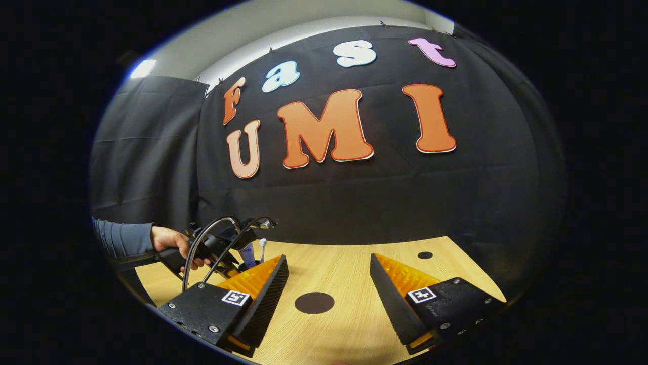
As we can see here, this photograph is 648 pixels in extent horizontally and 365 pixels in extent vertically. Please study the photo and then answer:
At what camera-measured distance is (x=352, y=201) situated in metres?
0.589

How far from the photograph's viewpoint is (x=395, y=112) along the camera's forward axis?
473mm

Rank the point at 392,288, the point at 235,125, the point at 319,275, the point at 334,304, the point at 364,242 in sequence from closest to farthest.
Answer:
the point at 392,288 → the point at 334,304 → the point at 319,275 → the point at 364,242 → the point at 235,125

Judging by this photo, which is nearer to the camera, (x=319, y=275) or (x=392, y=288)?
(x=392, y=288)

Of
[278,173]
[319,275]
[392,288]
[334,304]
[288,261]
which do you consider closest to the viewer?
[392,288]

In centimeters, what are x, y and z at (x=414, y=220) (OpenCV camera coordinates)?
(32.2, 13.7, 52.0)

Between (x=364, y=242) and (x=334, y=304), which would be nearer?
(x=334, y=304)

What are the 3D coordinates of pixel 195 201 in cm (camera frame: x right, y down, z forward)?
(-89.8, 10.7, 82.9)

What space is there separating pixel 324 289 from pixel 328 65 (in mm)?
927

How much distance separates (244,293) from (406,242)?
616 mm

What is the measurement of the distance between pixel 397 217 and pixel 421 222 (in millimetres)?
101

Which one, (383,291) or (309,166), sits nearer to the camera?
(383,291)

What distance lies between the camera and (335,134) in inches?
21.88

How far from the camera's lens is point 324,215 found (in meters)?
0.639

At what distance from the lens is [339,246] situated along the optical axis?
62.0 centimetres

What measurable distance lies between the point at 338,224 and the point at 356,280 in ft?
0.966

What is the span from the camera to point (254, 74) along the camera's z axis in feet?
2.236

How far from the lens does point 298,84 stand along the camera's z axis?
0.589m

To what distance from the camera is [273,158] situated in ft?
2.238

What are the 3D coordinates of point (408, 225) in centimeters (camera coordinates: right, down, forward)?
(30.3, 15.8, 53.1)

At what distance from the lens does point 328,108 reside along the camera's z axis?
550mm

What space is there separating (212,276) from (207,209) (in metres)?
0.708

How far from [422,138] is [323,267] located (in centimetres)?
58.1
